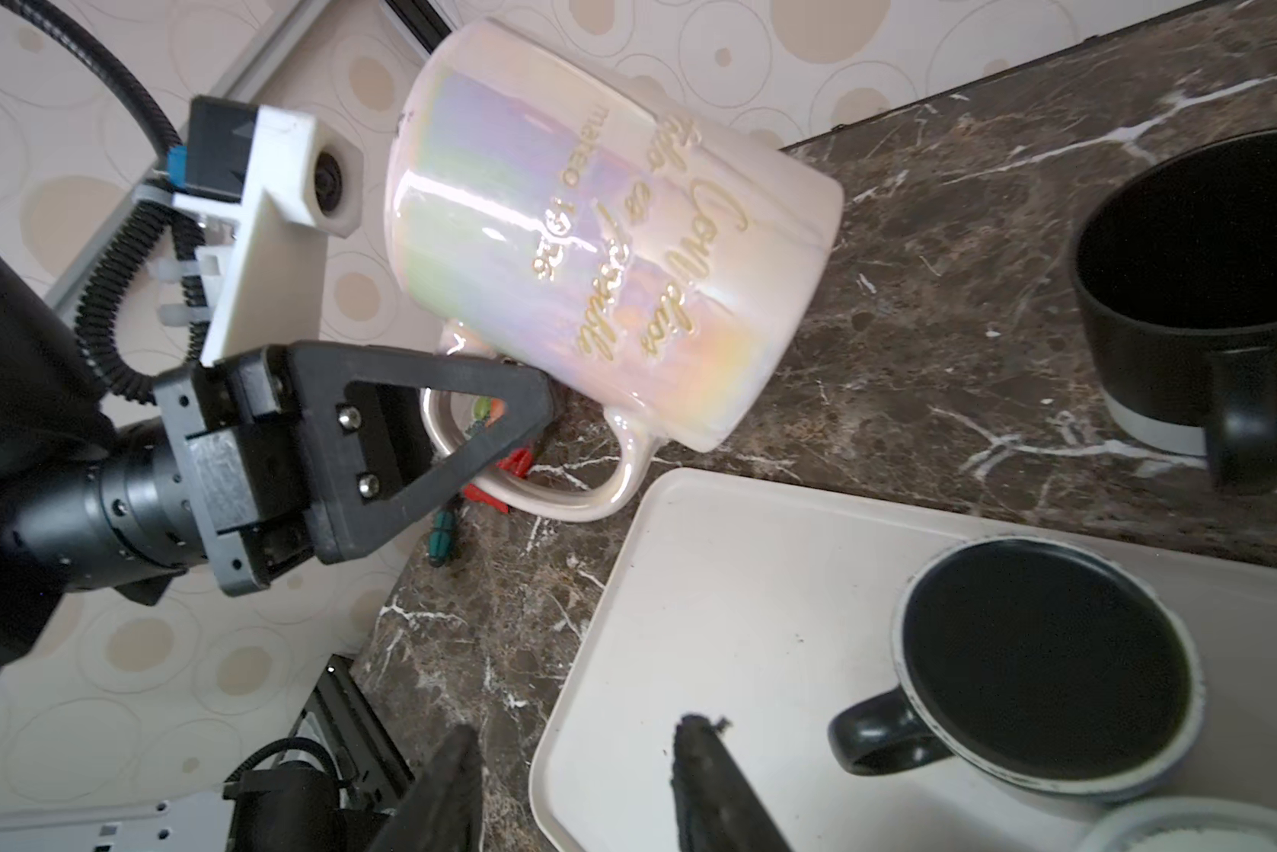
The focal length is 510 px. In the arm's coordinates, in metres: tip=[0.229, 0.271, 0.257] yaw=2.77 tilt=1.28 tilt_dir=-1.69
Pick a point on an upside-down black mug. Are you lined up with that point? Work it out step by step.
Upside-down black mug: pixel (1042, 680)
Where the gripper would land, going straight down: (912, 850)
Error right in the image ≈ 0.074 m
Error up in the image ≈ 0.032 m
Image right, in the arm's axes = (cos(yaw), sin(yaw)) = (cos(2.77), sin(2.77)) = (-0.932, 0.363)
Image up, in the arm's axes = (-sin(yaw), cos(yaw)) = (-0.363, -0.932)
Move = error right * image right + error up * image up = 0.074 * (-0.932, 0.363) + 0.032 * (-0.363, -0.932) = (-0.081, -0.003) m
New position = tip + move = (0.229, 0.271) + (-0.081, -0.003) = (0.148, 0.268) m
Length of the move = sqrt((-0.081)^2 + (-0.003)^2) = 0.081 m
Lined up (within 0.02 m)? 0.081 >= 0.02, so no
